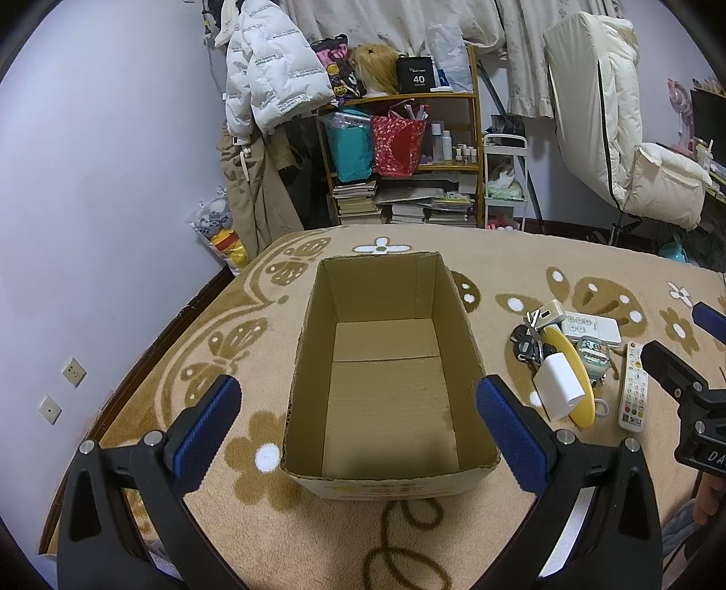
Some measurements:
the point at (194, 350) camera depth: 417 millimeters
estimated depth of the point at (156, 166): 886 millimeters
true distance the point at (483, 269) to the point at (368, 124): 842 millimeters
